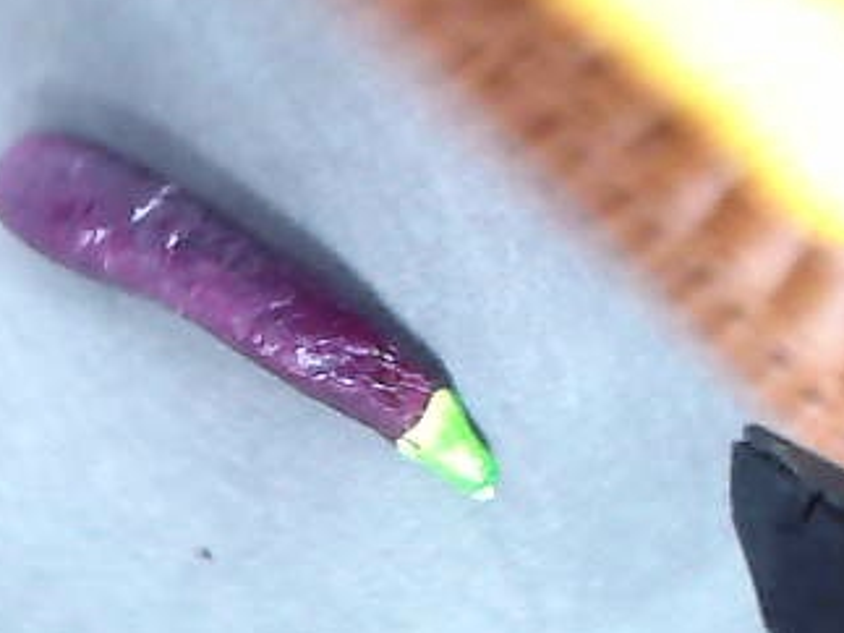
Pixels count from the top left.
Question: Does pointing the jaws straight at the yellow vegetable at x=712, y=6 require an upward or a downward shift in the gripper camera image?
Answer: Up

Question: Along the gripper's pointing direction, how far is the fingertip plane from the yellow vegetable at x=712, y=6?
Answer: About 15.6 cm

Question: What is the lateral distance, with direction, from the gripper tips to the yellow vegetable at x=712, y=6?
Answer: 8.5 cm to the right

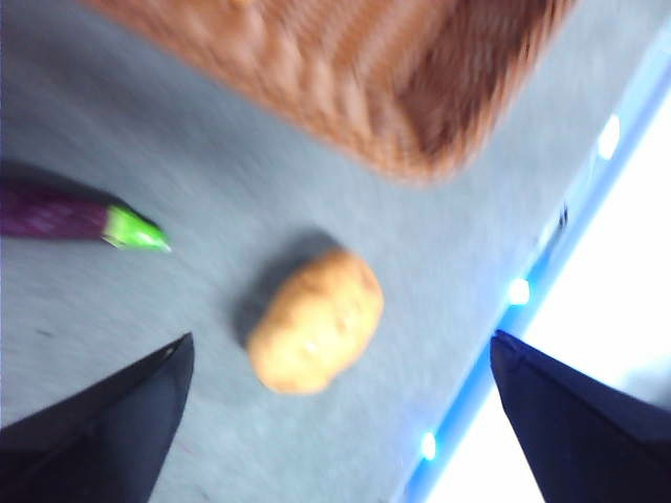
Question: Along the gripper's pointing direction, how far is the fingertip plane from the bright blue-white strip at x=514, y=315?
Answer: About 20.5 cm

Question: What is the lateral distance, with direction, from the gripper tips to the bright blue-white strip at x=514, y=315?
Answer: 12.9 cm to the right

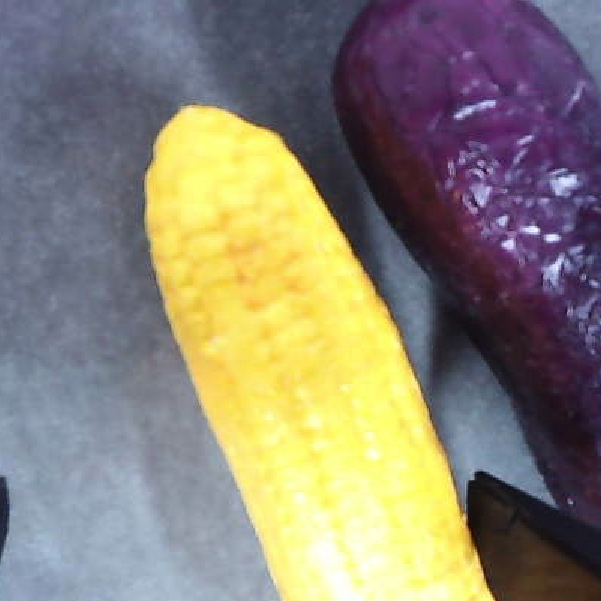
Question: What is the lateral distance, with direction, from the gripper tips to the corn cob?
Answer: 1.3 cm to the right

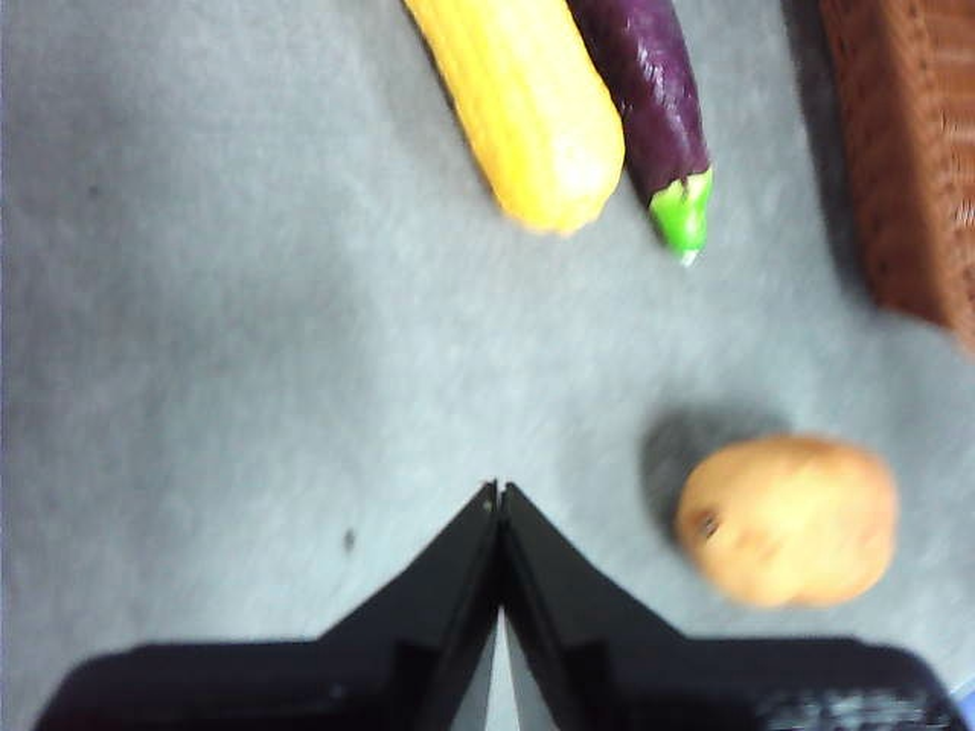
Question: What is the lateral distance, with direction, from the gripper tips to the potato?
Answer: 9.1 cm to the right

